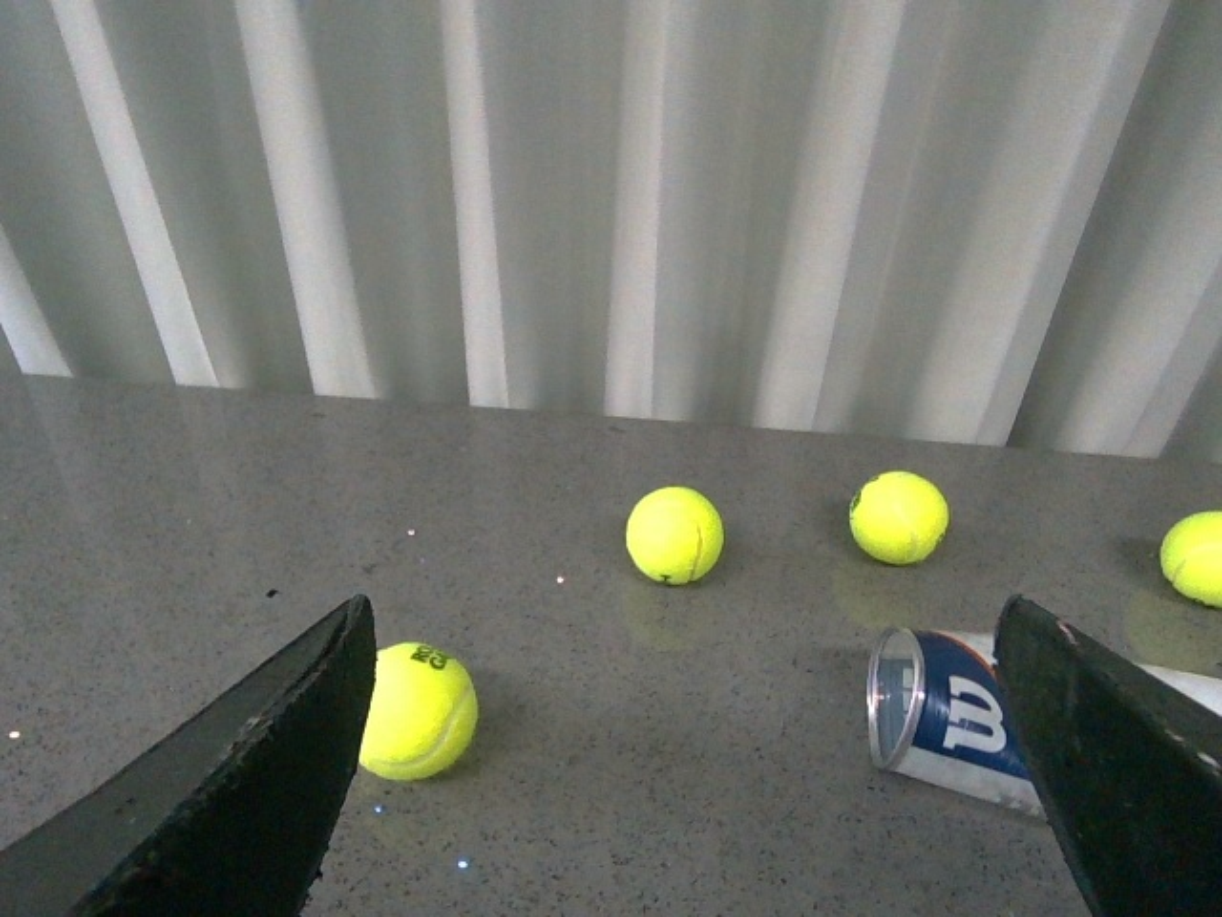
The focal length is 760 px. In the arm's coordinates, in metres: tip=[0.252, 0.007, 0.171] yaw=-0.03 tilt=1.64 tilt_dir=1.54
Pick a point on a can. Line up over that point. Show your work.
Can: pixel (936, 702)
Spot straight below the gripper: below the image
Offset right in the image ≈ 0.157 m
Offset up in the image ≈ 0.200 m
Image right, in the arm's axes = (cos(yaw), sin(yaw)) = (cos(-0.03), sin(-0.03)) = (1.000, -0.030)
Image up, in the arm's axes = (-sin(yaw), cos(yaw)) = (0.030, 1.000)
Move = offset right × image right + offset up × image up = 0.157 × (1.000, -0.030) + 0.200 × (0.030, 1.000) = (0.163, 0.195) m
New position = tip + move = (0.252, 0.007) + (0.163, 0.195) = (0.415, 0.202) m
Distance to move = √(0.163² + 0.195²) = 0.254 m
Lined up already (within 0.02 m)? 0.254 ≥ 0.02, so no
